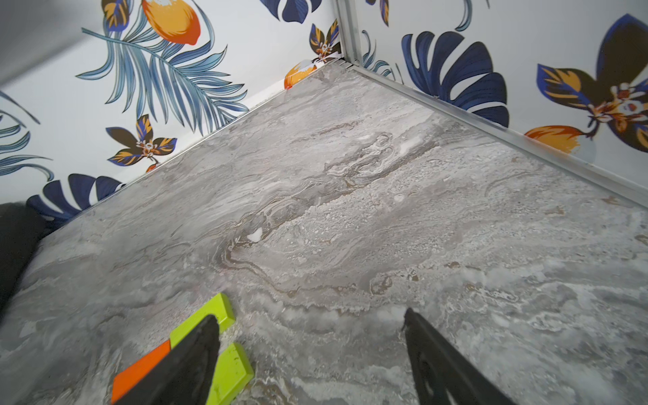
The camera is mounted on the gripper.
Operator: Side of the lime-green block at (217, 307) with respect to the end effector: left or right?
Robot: Left
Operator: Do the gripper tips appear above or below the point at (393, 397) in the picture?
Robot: Above
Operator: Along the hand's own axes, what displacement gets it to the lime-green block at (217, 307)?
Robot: Left by 0.10 meters / down by 0.11 meters / forward by 0.10 meters
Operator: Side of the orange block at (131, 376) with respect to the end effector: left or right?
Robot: Left
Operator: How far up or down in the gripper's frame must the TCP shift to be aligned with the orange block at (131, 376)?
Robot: Down by 0.15 meters
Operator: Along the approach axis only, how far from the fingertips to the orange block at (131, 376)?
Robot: 0.06 meters
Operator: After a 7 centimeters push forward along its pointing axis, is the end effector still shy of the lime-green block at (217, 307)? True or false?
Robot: True
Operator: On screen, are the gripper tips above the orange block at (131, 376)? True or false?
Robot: True
